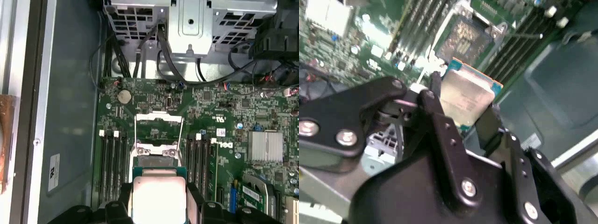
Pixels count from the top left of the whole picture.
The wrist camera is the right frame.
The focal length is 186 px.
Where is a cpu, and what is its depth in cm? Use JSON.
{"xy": [467, 95], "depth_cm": 14.2}
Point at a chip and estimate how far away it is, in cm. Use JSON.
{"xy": [465, 40], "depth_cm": 23.7}
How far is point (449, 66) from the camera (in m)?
0.134
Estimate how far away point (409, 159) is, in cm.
7.1
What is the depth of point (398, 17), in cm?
22.6
